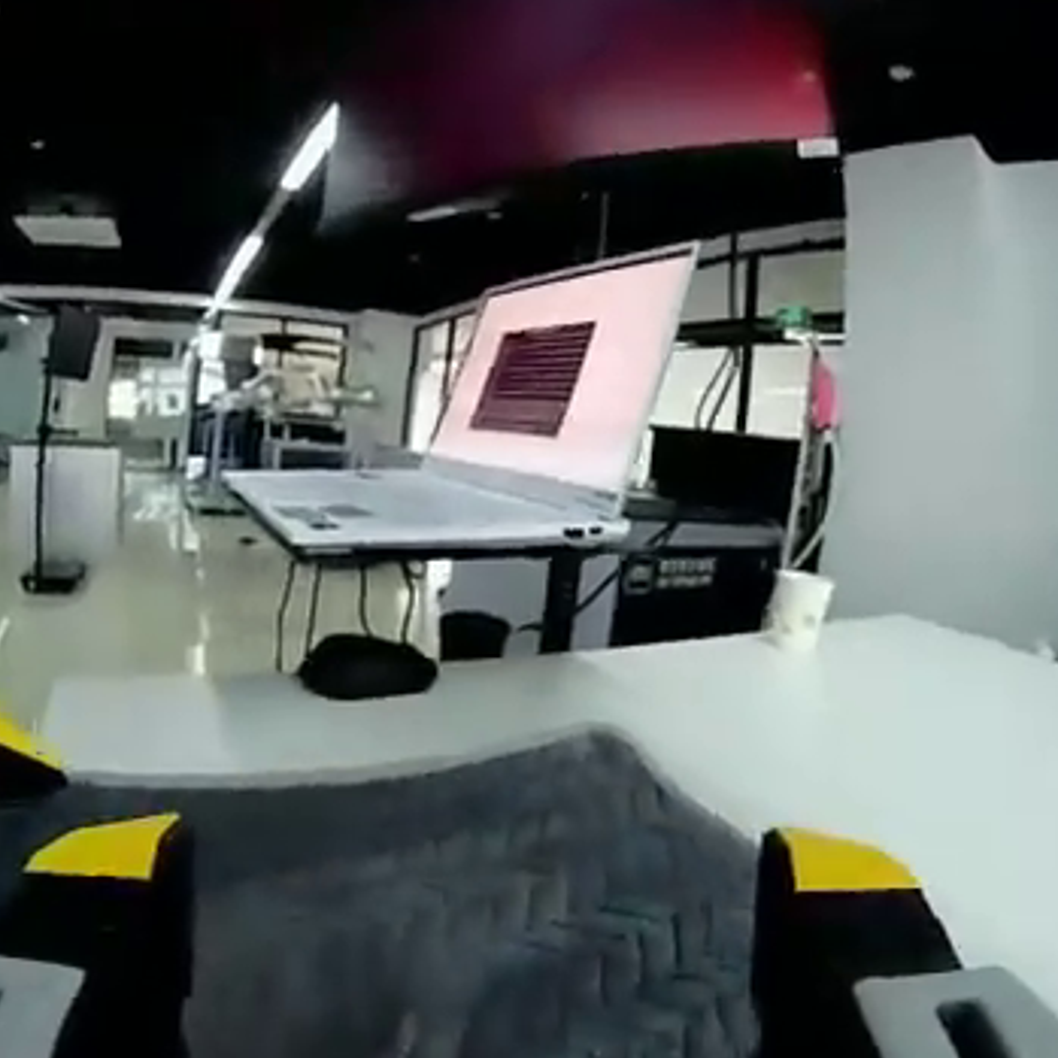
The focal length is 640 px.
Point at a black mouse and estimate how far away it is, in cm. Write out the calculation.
Pixel: (353, 665)
Opposite edges: (301, 666), (435, 666)
Size in the image = 435 - 301 = 134 px
True size ≈ 9.7 cm
Depth = focal length × true size / size in the image = 640 × 9.7 / 134 = 46.3 cm
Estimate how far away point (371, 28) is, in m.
0.659
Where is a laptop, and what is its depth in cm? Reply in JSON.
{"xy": [535, 444], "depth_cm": 58.0}
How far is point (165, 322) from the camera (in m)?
4.968
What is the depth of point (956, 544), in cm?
188.2
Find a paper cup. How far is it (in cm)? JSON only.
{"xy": [798, 604], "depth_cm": 64.1}
